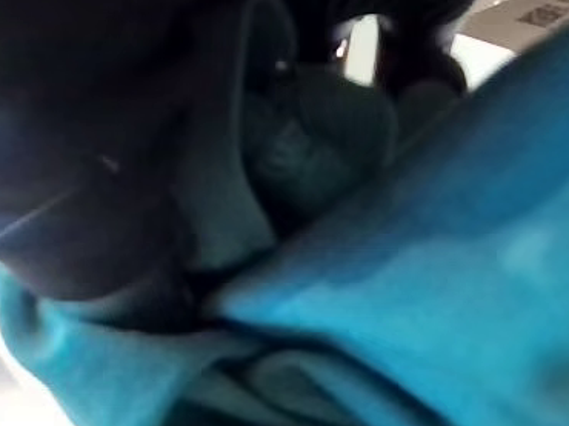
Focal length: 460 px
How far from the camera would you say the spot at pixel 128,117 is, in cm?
approx. 5 cm
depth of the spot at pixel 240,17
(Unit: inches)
approx. 2 in
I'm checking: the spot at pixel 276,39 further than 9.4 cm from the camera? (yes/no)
no
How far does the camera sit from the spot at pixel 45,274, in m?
approx. 0.06 m
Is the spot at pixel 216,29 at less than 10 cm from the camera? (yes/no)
yes
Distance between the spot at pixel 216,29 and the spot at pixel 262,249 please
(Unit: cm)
approx. 3 cm
